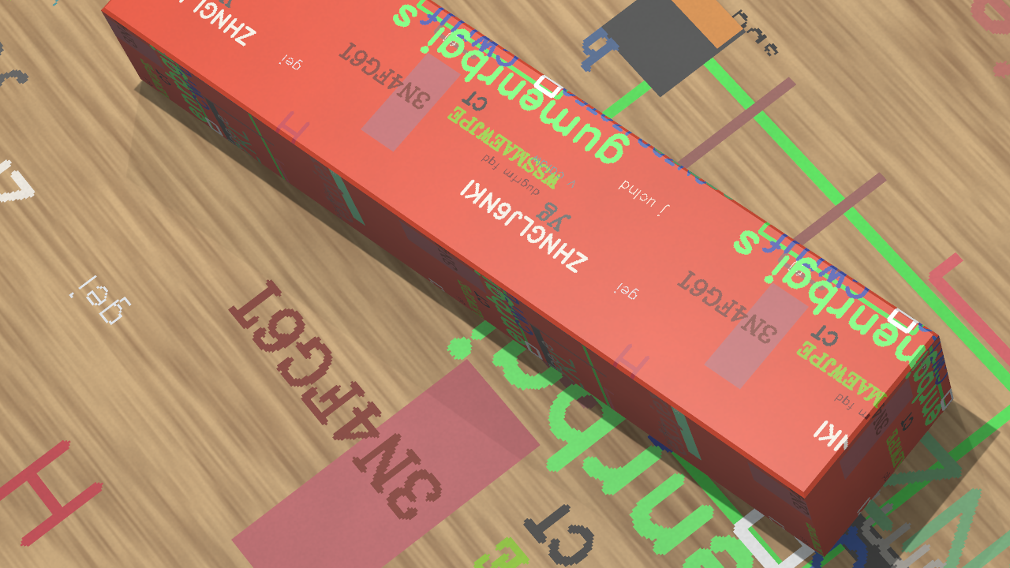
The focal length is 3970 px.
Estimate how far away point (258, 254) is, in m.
0.897
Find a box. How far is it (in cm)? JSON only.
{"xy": [566, 239], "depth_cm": 84.5}
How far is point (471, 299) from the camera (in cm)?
87.1
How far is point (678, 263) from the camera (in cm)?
83.7
